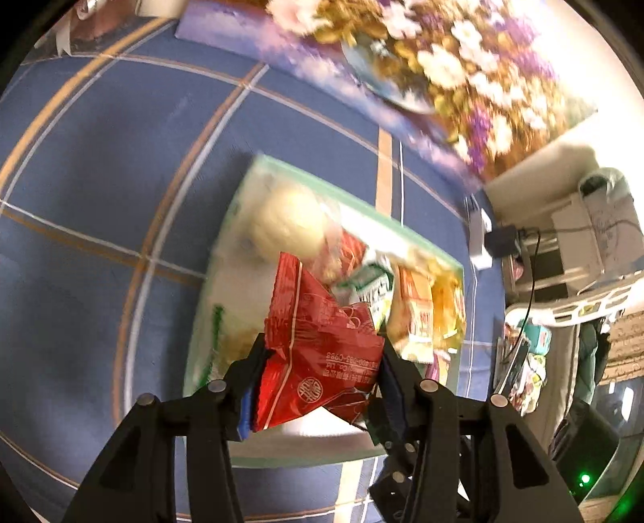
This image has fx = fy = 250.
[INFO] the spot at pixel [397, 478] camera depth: 7.9cm.
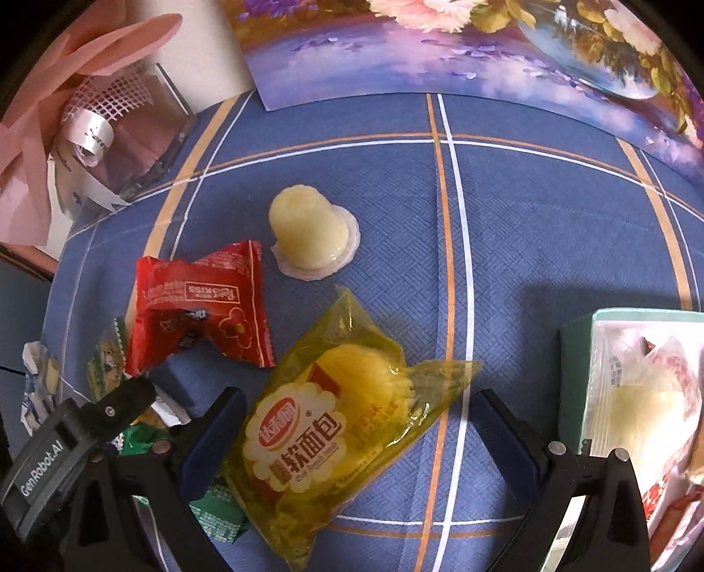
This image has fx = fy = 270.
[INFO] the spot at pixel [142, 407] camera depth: 9.9cm.
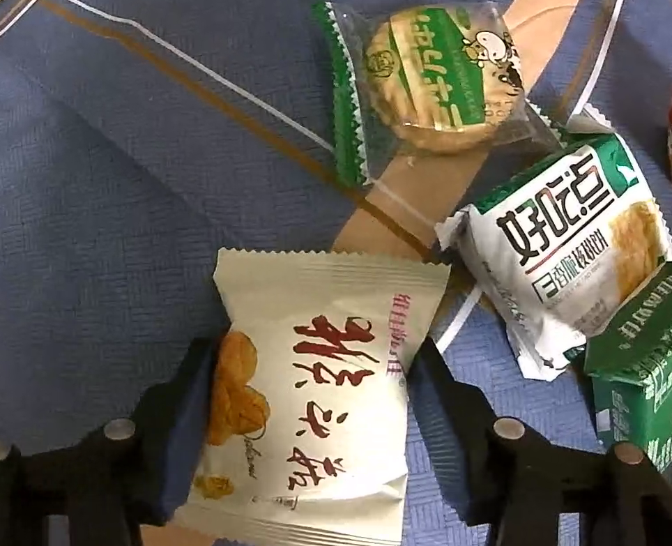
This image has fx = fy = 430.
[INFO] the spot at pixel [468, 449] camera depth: 7.7cm.
